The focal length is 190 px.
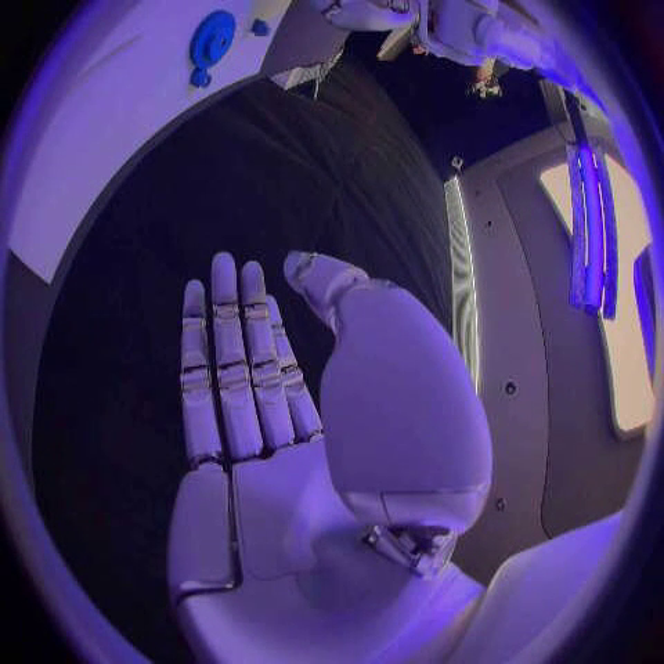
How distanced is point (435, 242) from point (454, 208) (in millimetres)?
847

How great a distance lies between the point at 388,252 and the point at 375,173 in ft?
1.36

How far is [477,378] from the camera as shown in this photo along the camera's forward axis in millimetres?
1226

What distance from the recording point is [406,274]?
0.95 metres

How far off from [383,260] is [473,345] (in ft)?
3.62

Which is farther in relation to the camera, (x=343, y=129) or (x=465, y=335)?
(x=465, y=335)

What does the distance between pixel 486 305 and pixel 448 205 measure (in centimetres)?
98.7

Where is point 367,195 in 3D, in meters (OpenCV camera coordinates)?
(0.204, -0.555, 0.839)

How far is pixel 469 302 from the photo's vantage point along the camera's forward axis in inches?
53.07

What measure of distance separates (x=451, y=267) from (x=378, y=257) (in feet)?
3.45

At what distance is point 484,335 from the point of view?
49.25 inches

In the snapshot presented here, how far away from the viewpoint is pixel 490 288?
4.167 feet

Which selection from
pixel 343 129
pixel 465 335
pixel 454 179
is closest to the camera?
pixel 343 129

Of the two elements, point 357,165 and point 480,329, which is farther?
point 480,329

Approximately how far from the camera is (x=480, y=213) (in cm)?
142.1

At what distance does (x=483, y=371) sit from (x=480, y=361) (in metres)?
0.07

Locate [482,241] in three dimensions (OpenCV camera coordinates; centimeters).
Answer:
(153.6, -72.3, 138.8)

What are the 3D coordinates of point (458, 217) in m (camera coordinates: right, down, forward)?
(1.409, -0.984, 1.565)

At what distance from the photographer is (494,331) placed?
46.69 inches

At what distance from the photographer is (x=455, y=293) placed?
1.32m

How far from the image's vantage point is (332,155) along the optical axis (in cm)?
73.7

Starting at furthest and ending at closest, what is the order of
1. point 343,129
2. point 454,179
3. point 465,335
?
point 454,179
point 465,335
point 343,129
